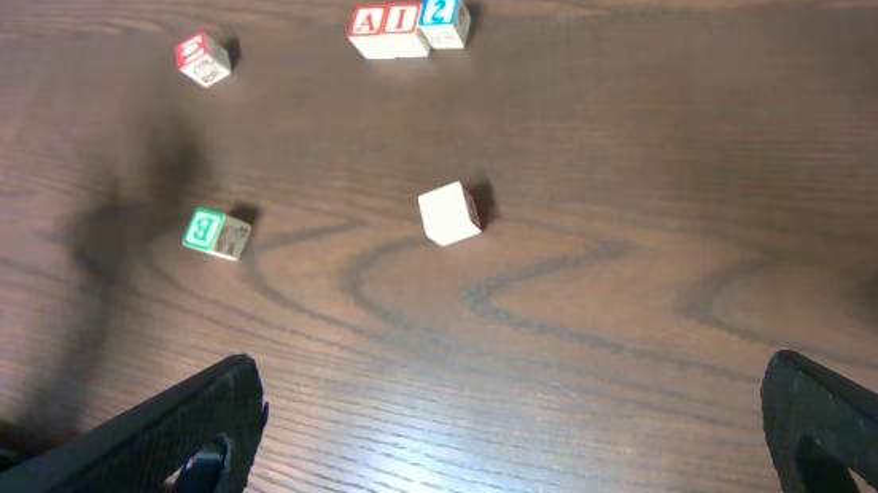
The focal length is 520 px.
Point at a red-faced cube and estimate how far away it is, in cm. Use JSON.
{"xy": [387, 37], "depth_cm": 40.5}
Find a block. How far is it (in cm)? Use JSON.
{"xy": [447, 204], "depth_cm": 33.9}
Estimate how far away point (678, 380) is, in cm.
29.7
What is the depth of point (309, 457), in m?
0.340
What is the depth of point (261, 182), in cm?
42.5
